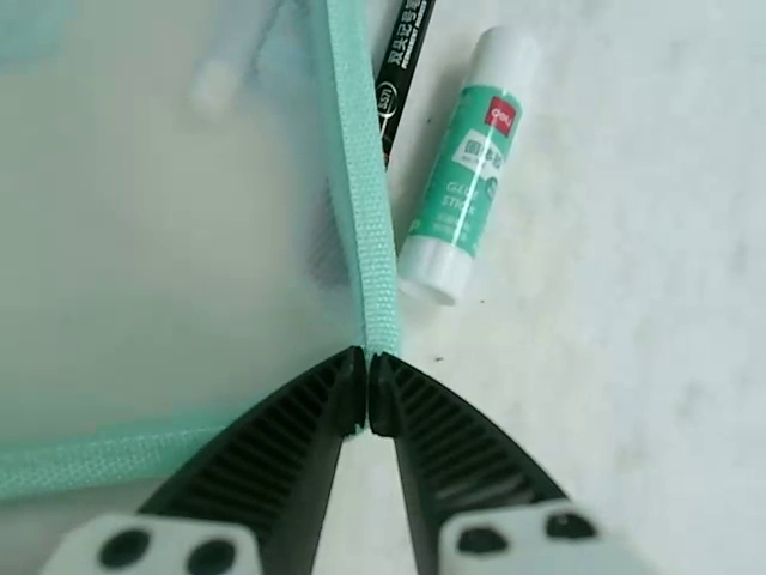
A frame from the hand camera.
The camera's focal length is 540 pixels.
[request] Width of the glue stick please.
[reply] I'd estimate 1.9 cm.
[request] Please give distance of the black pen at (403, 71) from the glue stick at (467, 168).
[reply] My estimate is 4.0 cm.
